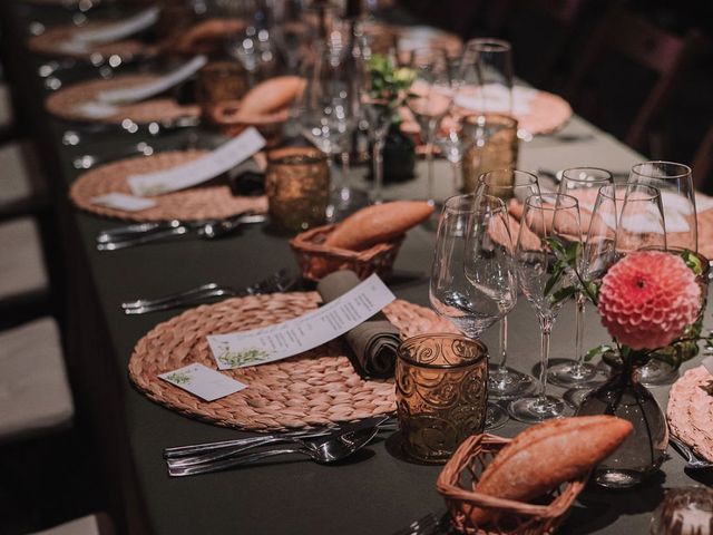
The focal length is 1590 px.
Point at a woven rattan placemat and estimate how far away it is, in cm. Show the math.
Pixel: (274, 381)
Edges: (129, 363), (452, 330)
Size in the image = sqrt((452 - 129)^2 + (363 - 330)^2) = 325 px
Actual size: about 32.7 cm
Distance = focal length * actual size / size in the image = 1590 * 32.7 / 325 = 160.0 cm
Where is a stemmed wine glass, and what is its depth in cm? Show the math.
Pixel: (474, 270)
Edges: (469, 194), (487, 426)
Size in the image = sqrt((487 - 469)^2 + (426 - 194)^2) = 233 px
Actual size: about 21.9 cm
Distance = focal length * actual size / size in the image = 1590 * 21.9 / 233 = 149.4 cm
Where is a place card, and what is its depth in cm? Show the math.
Pixel: (302, 328)
Edges: (217, 361), (391, 294)
Size in the image = sqrt((391 - 217)^2 + (361 - 294)^2) = 186 px
Actual size: about 19.6 cm
Distance = focal length * actual size / size in the image = 1590 * 19.6 / 186 = 167.5 cm
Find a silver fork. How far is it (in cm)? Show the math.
Pixel: (211, 294)
Edges: (121, 308), (295, 279)
Size in the image = sqrt((295 - 121)^2 + (308 - 279)^2) = 176 px
Actual size: about 20.1 cm
Distance = focal length * actual size / size in the image = 1590 * 20.1 / 176 = 181.6 cm
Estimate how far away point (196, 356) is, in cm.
165.1
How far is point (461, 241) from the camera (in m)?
1.493
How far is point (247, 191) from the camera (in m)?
2.170
